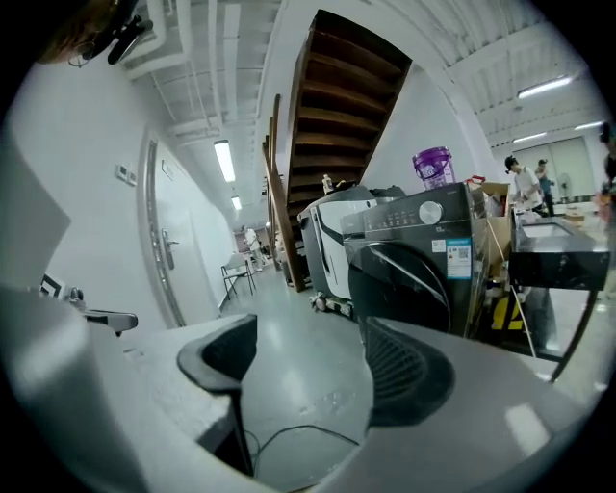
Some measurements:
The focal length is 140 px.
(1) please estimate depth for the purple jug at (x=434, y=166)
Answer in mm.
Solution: 401
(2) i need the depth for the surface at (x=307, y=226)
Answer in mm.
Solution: 1308
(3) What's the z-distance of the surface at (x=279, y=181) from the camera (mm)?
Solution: 1982
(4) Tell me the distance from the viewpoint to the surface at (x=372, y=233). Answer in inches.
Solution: 21.7
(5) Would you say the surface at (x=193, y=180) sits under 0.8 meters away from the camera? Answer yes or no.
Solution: no
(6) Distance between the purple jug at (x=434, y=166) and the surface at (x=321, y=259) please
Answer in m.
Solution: 0.979
